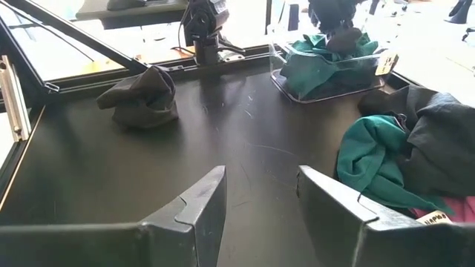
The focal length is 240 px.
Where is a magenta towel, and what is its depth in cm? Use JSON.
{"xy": [462, 205], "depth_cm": 28.2}
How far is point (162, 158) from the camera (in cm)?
37.0
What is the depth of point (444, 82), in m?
0.516
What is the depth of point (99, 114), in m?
0.457
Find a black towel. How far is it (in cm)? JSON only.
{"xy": [141, 96], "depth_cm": 38.7}
